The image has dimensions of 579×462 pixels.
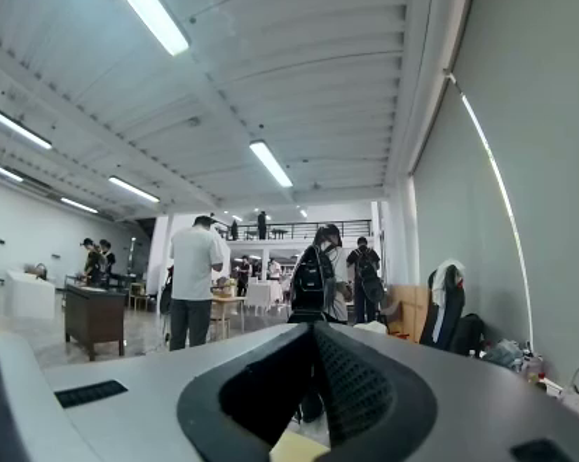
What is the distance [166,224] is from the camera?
5807mm

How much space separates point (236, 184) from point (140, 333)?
364.2 centimetres

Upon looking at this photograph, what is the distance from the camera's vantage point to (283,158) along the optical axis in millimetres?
3727

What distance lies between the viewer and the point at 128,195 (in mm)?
5064

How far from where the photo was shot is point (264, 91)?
2274mm

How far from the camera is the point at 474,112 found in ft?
3.730

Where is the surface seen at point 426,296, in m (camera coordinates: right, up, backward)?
(1.524, -0.766, -2.060)

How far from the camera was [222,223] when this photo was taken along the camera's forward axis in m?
5.139

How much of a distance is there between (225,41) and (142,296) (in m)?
6.295

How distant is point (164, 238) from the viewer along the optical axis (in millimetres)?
5779

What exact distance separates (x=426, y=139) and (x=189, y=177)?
461.7 cm

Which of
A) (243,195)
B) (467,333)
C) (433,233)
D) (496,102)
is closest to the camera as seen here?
(496,102)

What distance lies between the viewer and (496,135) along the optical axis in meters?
0.941

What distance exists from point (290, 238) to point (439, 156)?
3534 millimetres

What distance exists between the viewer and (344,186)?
14.791ft

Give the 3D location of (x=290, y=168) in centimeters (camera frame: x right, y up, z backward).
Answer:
(1.7, 121.7, -401.0)

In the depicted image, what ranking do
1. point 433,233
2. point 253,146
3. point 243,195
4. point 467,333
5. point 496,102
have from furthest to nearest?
point 243,195 → point 253,146 → point 433,233 → point 467,333 → point 496,102

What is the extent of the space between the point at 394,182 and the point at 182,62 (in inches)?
149.23

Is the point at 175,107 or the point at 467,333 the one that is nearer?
the point at 467,333

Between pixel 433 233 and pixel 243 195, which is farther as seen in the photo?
pixel 243 195

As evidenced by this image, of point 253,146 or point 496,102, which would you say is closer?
point 496,102

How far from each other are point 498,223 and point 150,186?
6418mm

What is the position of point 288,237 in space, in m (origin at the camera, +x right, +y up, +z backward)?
(-0.035, -0.150, -4.943)
